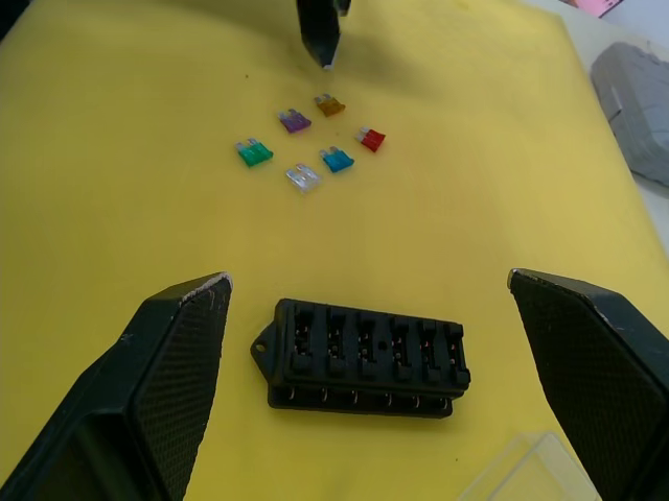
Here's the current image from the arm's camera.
[request] Estimate the real-world distance between the point at (237, 125) and the point at (615, 356). Answer in centimeters. No need to be exact. Digits only.
[reply] 24
[request] the depth at the point at (459, 51)? Answer in centimeters. No need to be exact. Digits only.
[reply] 39
[request] the camera and the point at (614, 104) more than 90 centimetres apart?
[reply] No.
